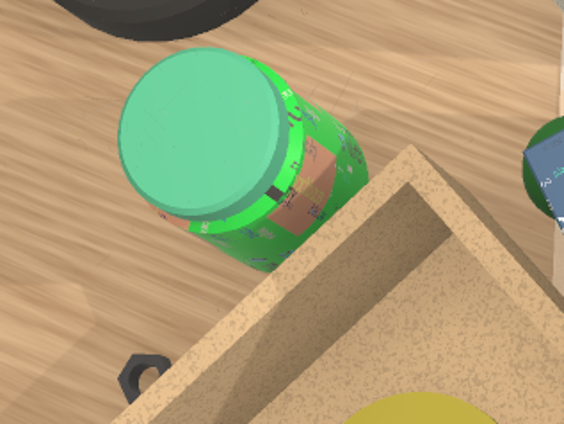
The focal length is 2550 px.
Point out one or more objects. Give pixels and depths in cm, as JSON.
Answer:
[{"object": "jar", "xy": [235, 154], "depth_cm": 87.6}]

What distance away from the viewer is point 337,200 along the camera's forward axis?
93.1 centimetres

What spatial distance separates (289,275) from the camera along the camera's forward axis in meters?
0.889

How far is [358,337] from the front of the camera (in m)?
0.952

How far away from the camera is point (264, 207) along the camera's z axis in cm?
88.8

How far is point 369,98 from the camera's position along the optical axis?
97.5 cm

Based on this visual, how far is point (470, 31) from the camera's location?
3.171 ft
